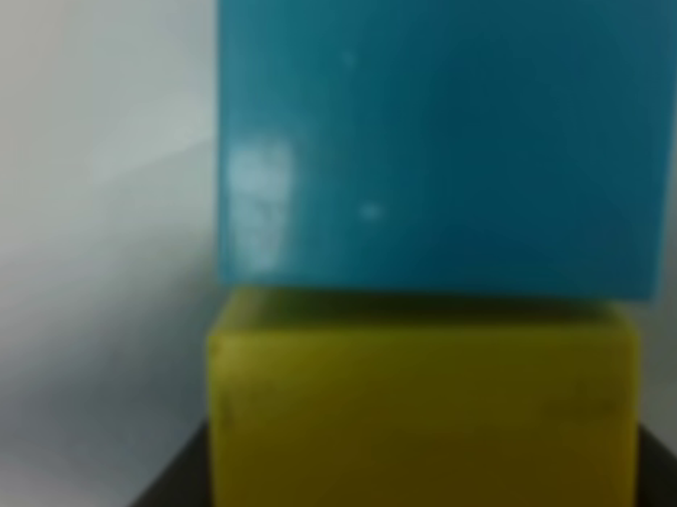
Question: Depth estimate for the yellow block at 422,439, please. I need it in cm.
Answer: 8.5 cm

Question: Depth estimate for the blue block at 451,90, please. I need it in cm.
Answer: 7.6 cm

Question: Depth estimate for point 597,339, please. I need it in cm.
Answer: 8.4 cm

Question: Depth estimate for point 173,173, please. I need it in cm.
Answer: 11.9 cm

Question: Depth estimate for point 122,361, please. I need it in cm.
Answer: 12.5 cm

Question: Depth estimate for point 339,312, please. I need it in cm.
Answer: 8.8 cm

